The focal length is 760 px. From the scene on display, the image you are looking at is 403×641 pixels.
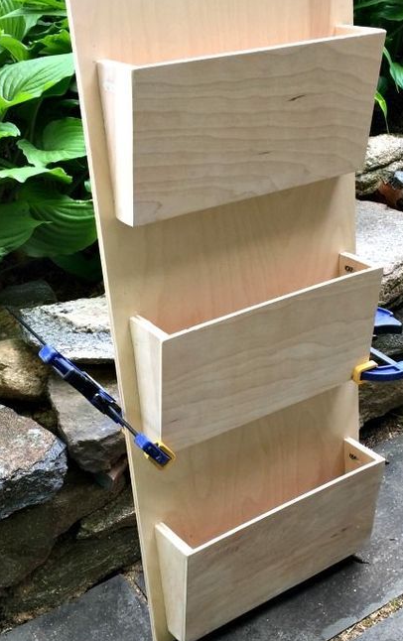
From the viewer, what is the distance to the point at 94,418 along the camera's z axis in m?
1.32

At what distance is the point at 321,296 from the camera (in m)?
1.18

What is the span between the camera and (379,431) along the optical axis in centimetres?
182

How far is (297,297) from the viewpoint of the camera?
1.15 meters

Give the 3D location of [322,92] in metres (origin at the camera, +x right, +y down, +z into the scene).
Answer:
(0.17, -0.32, 1.06)

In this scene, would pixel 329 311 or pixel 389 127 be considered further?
pixel 389 127

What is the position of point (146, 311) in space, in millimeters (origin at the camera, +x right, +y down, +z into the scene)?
(-79, -14, 1091)

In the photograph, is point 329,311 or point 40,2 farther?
point 40,2

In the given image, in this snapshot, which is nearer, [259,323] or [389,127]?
[259,323]

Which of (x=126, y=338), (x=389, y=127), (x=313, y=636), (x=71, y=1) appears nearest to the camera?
(x=71, y=1)

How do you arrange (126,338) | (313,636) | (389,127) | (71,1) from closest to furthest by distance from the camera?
(71,1), (126,338), (313,636), (389,127)

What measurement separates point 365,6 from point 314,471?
128 cm

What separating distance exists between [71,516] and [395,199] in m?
1.11

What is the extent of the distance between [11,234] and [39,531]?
1.78 ft

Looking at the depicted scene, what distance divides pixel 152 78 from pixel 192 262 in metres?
0.30

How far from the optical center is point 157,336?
102cm

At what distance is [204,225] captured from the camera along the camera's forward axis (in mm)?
1093

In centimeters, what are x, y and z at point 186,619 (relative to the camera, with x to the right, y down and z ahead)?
(-2, 48, 124)

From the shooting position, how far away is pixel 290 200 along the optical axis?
1172 mm

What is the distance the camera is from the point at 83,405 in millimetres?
1339

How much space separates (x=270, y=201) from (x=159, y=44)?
299 mm

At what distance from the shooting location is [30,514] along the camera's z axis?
1.30 m

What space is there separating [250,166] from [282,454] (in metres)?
0.55
